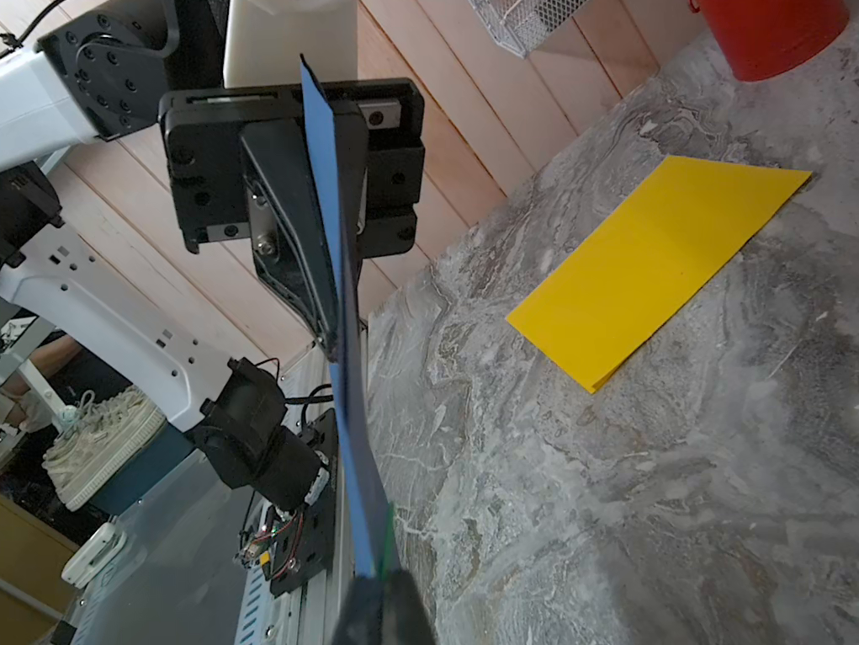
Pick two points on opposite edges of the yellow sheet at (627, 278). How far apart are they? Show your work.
Real span: about 20.8 cm
Opposite edges: (549, 356), (742, 165)
Span in the image = sqrt((742 - 549)^2 + (356 - 165)^2) = 272 px
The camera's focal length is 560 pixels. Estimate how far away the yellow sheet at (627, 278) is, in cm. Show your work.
Distance = focal length * real span / span in the image = 560 * 20.8 / 272 = 42.8 cm
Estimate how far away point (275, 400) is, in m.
0.526
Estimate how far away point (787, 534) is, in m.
0.261
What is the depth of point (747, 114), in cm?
48.6
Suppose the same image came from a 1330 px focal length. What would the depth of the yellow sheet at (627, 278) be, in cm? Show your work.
Distance = focal length * real span / span in the image = 1330 * 20.8 / 272 = 101.7 cm
